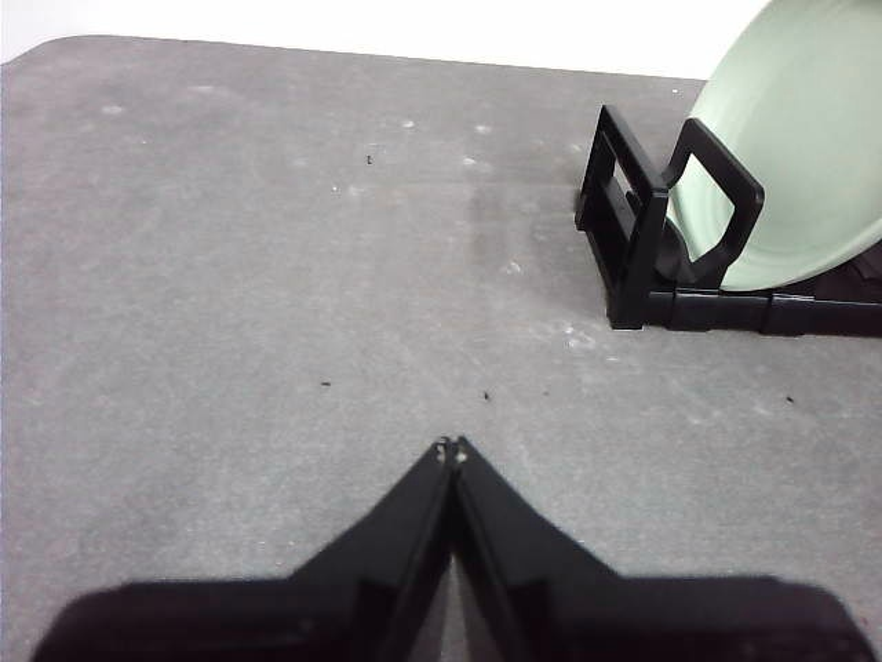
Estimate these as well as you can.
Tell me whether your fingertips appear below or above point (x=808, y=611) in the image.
above
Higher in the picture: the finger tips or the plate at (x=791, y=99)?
the plate at (x=791, y=99)
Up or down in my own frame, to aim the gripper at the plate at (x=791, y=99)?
up
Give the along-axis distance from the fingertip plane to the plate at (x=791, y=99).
10.6 in
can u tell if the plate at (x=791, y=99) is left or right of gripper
right
